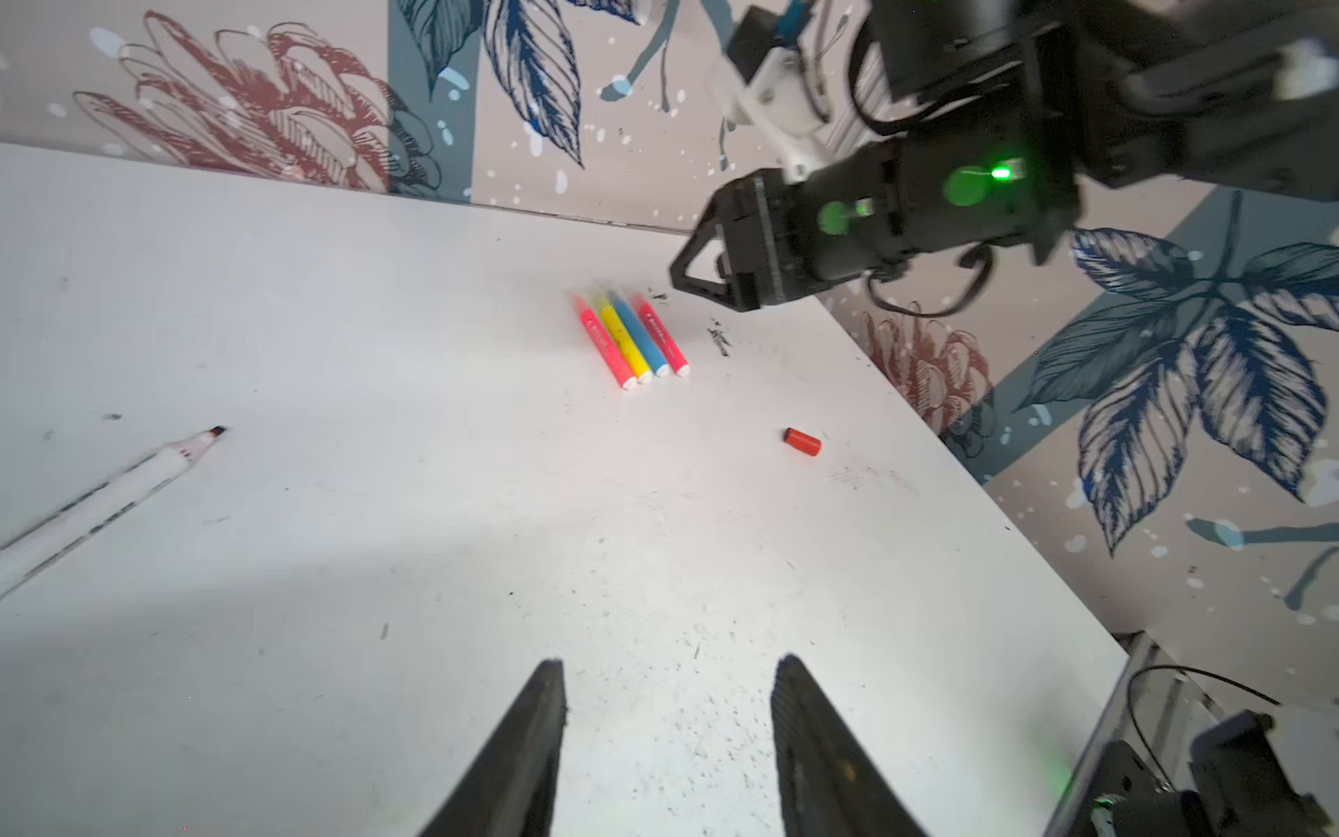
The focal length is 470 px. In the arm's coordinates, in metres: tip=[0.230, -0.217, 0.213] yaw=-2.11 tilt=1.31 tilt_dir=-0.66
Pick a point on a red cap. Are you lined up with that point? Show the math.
Red cap: at (803, 441)
Spot straight below the gripper: (488, 836)
Gap right in the image ~ 0.243 m
Gap up in the image ~ 0.305 m
Image right, in the arm's axes = (cos(yaw), sin(yaw)) = (cos(-2.11), sin(-2.11)) = (-0.513, -0.858)
Image up, in the arm's axes = (-sin(yaw), cos(yaw)) = (0.858, -0.513)
Move = gap right * image right + gap up * image up = 0.243 * (-0.513, -0.858) + 0.305 * (0.858, -0.513) = (0.137, -0.365) m
New position = tip + move = (0.230, -0.217) + (0.137, -0.365) = (0.367, -0.582) m
Distance to move = sqrt(0.137**2 + (-0.365)**2) = 0.390 m
Lined up (within 0.02 m)? 0.390 >= 0.02, so no
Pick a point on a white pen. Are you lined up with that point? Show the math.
White pen: at (109, 499)
Spot straight below the gripper: (488, 836)
Gap right in the image ~ -0.212 m
Gap up in the image ~ 0.110 m
Image right, in the arm's axes = (cos(yaw), sin(yaw)) = (cos(-2.11), sin(-2.11)) = (-0.513, -0.858)
Image up, in the arm's axes = (-sin(yaw), cos(yaw)) = (0.858, -0.513)
Move = gap right * image right + gap up * image up = -0.212 * (-0.513, -0.858) + 0.110 * (0.858, -0.513) = (0.203, 0.125) m
New position = tip + move = (0.230, -0.217) + (0.203, 0.125) = (0.433, -0.092) m
Distance to move = sqrt(0.203**2 + 0.125**2) = 0.238 m
Lined up (within 0.02 m)? 0.238 >= 0.02, so no
